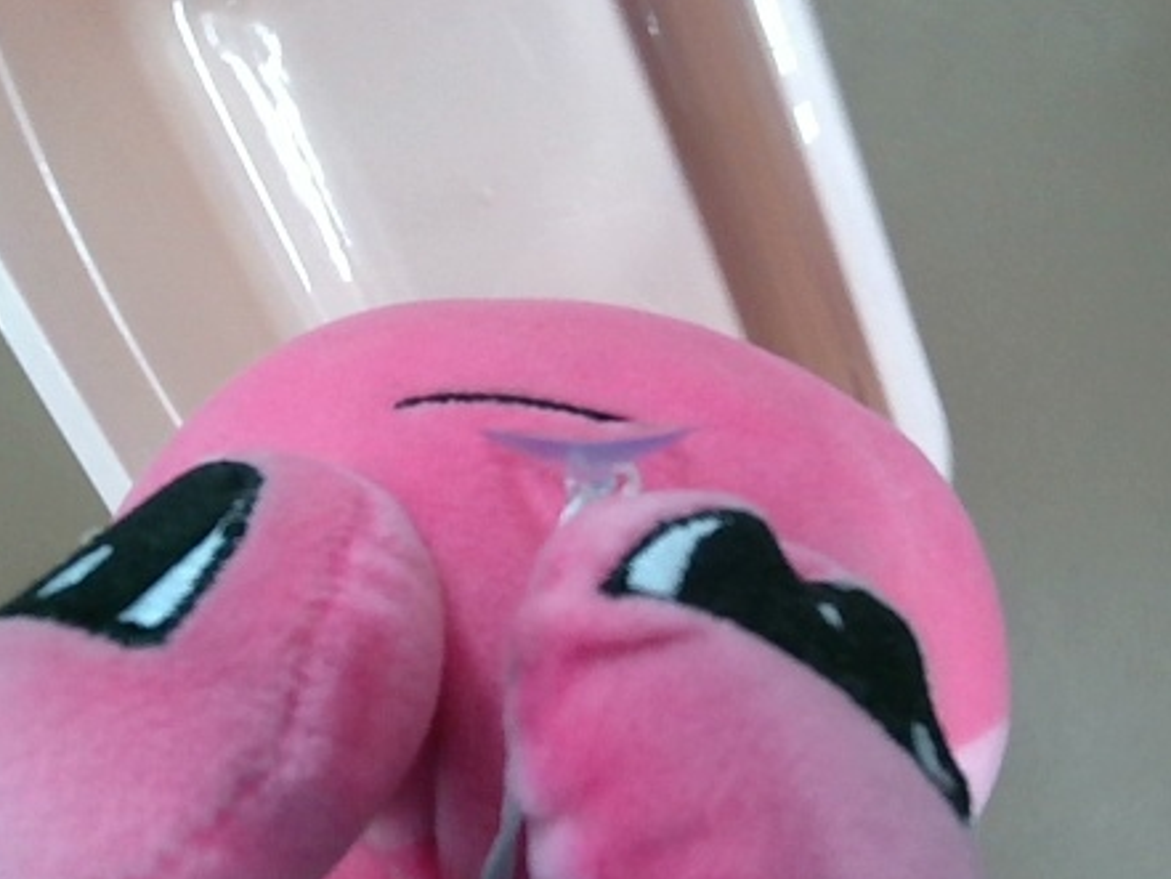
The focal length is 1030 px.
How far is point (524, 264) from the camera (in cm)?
40.6
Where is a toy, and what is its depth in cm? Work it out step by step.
Location: (519, 625)
Endpoints: (38, 582), (975, 859)
Apparent size = sqrt((975 - 38)^2 + (859 - 582)^2) = 977 px
True size: about 8.9 cm
Depth = focal length * true size / apparent size = 1030 * 8.9 / 977 = 9.4 cm
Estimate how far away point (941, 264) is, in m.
0.40
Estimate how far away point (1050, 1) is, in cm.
36.2
